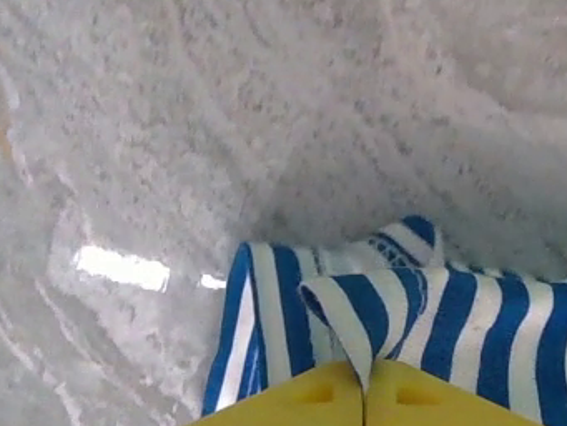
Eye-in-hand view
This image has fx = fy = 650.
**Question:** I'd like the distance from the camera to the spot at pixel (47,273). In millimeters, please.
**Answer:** 156 millimetres

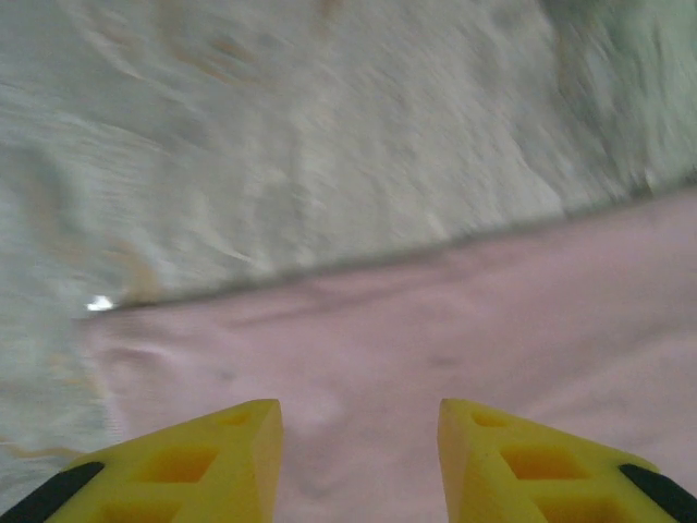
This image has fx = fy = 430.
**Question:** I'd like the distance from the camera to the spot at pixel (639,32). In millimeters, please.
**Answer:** 207 millimetres

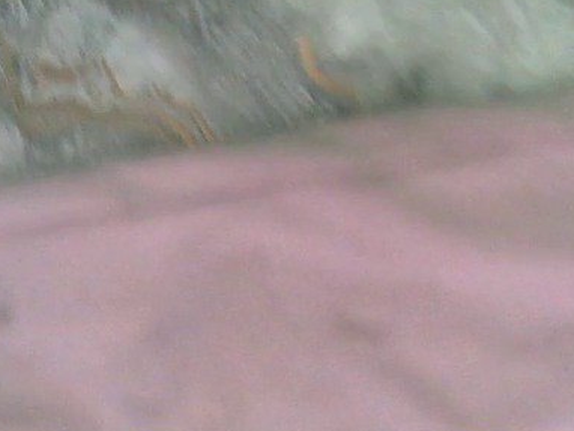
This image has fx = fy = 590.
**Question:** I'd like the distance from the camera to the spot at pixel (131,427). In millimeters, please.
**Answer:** 170 millimetres

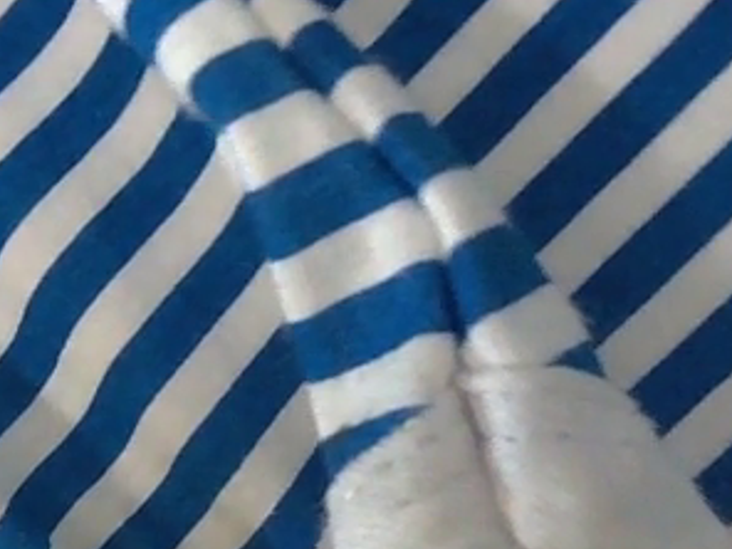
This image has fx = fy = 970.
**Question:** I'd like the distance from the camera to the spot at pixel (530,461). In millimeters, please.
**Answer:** 74 millimetres

